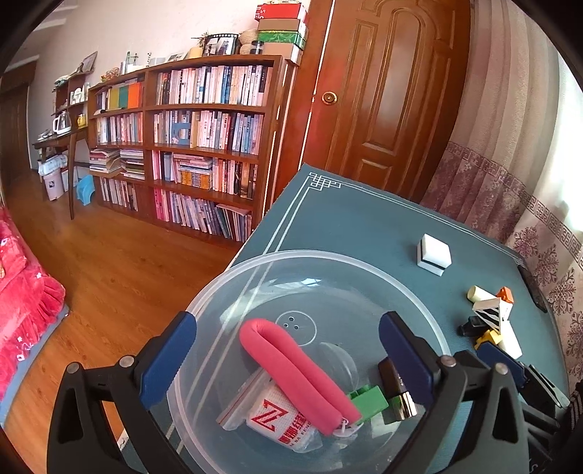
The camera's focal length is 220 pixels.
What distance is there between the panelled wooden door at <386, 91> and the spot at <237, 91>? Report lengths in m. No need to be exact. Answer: 0.72
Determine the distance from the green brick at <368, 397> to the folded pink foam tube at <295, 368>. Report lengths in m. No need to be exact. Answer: 0.06
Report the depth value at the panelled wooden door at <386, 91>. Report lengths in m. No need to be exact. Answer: 0.80
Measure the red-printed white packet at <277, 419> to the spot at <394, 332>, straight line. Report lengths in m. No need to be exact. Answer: 0.08
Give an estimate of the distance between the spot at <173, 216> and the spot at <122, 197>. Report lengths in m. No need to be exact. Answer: 0.56
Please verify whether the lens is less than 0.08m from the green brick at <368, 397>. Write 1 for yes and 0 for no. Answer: 0
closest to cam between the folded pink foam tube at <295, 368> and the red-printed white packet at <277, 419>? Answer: red-printed white packet
